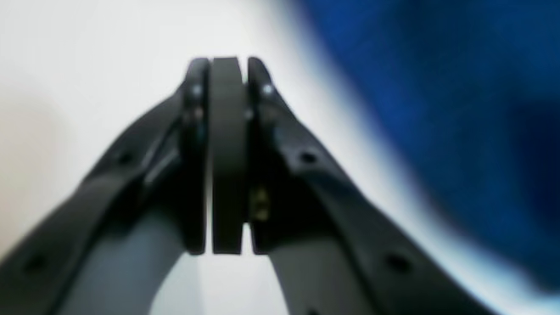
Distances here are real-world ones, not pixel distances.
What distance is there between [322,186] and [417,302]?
24 mm

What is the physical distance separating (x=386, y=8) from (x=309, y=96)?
55 millimetres

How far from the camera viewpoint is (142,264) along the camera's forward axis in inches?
3.30

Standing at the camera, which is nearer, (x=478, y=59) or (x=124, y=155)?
(x=124, y=155)

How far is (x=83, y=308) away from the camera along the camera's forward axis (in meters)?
0.06

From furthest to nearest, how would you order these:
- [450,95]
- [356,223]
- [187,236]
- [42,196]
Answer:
1. [450,95]
2. [42,196]
3. [187,236]
4. [356,223]

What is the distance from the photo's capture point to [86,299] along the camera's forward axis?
61 mm

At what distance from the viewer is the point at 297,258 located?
8.7 cm

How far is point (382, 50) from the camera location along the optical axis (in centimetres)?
19.8

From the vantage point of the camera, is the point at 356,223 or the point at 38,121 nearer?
the point at 356,223

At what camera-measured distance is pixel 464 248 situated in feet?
0.63

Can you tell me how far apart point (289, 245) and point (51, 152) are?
0.354ft

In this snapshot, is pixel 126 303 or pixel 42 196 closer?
pixel 126 303

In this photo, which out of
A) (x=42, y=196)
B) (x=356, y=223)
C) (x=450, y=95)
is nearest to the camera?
(x=356, y=223)

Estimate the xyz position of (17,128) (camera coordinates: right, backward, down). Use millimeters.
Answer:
(-95, -156, -10)

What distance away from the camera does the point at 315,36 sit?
0.622ft

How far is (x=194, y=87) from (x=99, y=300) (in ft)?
0.17

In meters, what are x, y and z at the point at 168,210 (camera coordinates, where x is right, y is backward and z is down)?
(-0.022, -0.090, 0.010)

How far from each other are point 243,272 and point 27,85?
4.09 inches

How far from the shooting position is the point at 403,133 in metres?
0.20

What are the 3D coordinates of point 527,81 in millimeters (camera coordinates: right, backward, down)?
(106, -211, -33)

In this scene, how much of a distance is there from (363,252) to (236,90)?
55 millimetres

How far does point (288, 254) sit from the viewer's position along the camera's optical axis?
3.57 inches
